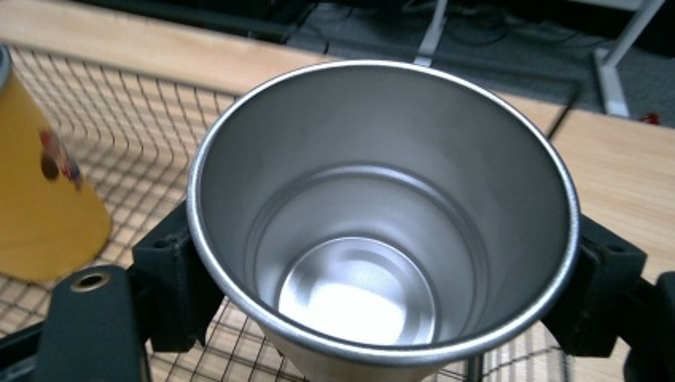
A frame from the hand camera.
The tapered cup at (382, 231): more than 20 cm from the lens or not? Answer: no
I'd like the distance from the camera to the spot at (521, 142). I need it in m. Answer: 0.079 m
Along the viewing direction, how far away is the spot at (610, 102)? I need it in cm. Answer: 127.2 cm
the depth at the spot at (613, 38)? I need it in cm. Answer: 158.0 cm
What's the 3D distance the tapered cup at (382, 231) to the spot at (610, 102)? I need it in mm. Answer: 1563 mm
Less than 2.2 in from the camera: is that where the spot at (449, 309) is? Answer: no
